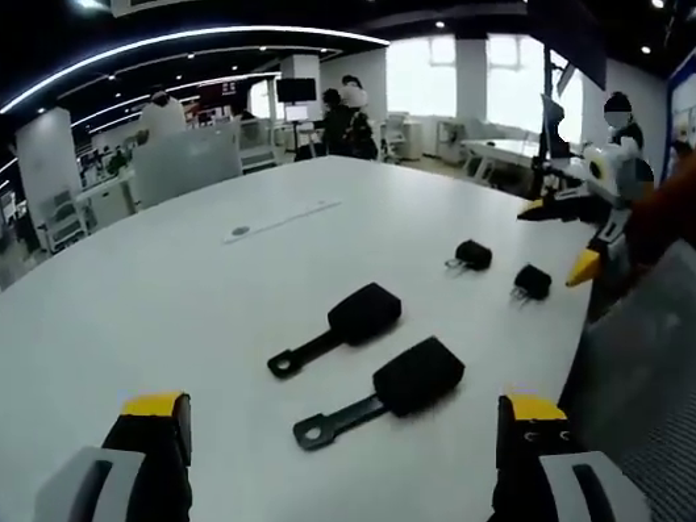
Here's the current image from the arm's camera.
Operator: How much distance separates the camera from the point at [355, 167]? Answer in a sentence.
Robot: Its depth is about 1.035 meters.
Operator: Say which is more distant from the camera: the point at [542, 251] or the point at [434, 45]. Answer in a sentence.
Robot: The farther one is the point at [434, 45].
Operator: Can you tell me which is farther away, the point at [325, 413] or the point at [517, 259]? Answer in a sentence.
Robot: The farther one is the point at [517, 259].
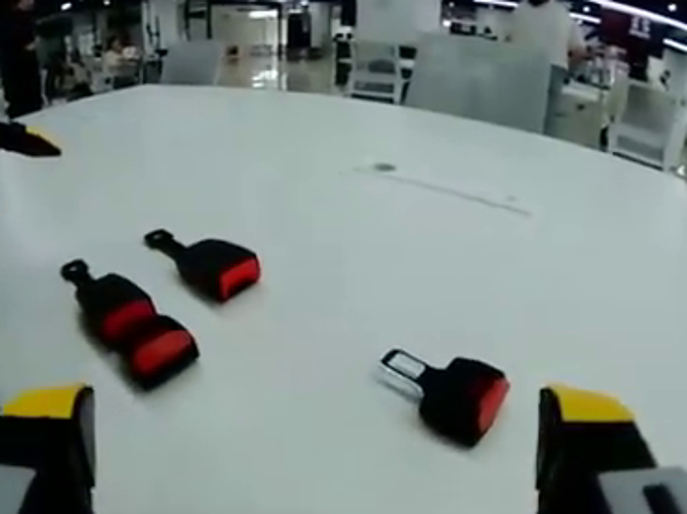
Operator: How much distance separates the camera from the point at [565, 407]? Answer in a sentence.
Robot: Its depth is about 0.091 meters.
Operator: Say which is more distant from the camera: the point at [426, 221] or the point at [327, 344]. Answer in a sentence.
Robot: The farther one is the point at [426, 221].
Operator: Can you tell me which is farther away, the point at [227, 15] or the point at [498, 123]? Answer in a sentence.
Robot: The farther one is the point at [227, 15].
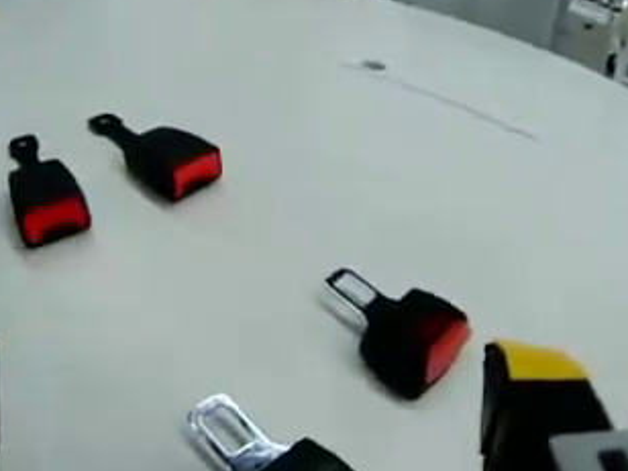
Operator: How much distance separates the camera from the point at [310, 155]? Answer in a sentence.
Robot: Its depth is about 0.374 meters.
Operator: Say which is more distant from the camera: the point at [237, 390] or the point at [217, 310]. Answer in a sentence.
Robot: The farther one is the point at [217, 310].
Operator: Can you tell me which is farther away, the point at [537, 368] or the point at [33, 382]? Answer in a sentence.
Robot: The farther one is the point at [33, 382].
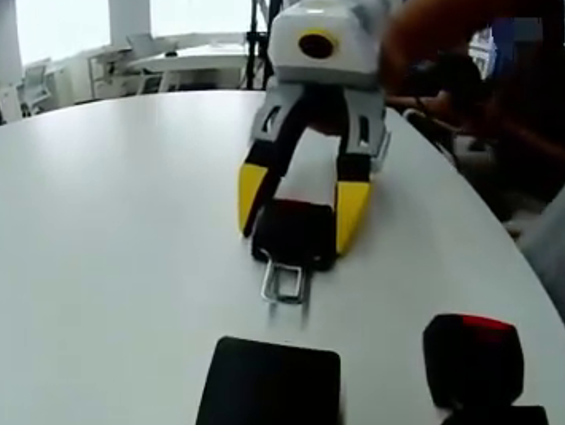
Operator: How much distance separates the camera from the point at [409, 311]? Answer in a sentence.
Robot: Its depth is about 0.186 meters.
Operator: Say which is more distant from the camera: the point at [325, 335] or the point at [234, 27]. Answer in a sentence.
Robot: The farther one is the point at [234, 27].
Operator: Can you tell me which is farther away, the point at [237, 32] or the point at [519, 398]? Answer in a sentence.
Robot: The farther one is the point at [237, 32].
